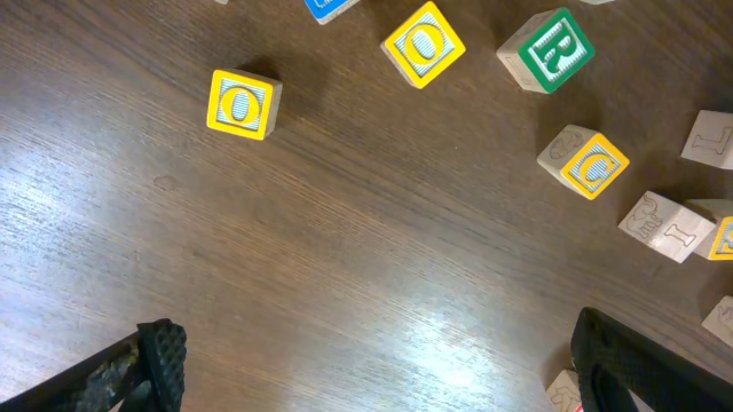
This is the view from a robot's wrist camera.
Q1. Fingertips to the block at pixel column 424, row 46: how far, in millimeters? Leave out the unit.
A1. 147

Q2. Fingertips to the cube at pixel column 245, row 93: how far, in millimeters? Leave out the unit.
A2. 144

